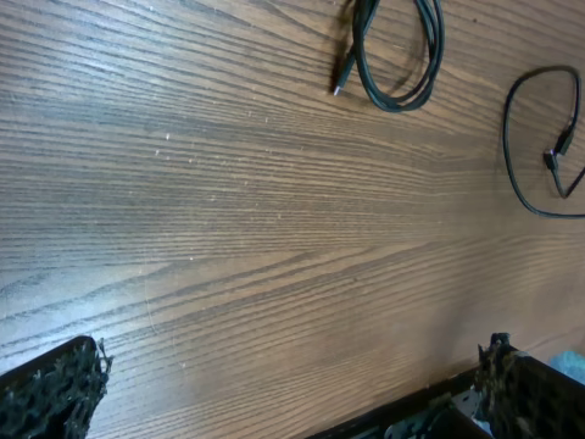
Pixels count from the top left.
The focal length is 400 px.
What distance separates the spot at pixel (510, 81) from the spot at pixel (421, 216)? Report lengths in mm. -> 164 mm
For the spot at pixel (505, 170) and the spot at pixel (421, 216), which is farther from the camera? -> The spot at pixel (505, 170)
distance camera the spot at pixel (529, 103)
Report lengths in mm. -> 422 mm
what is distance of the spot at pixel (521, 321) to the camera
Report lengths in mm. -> 607 mm
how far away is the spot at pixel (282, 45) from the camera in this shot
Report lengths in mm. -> 246 mm
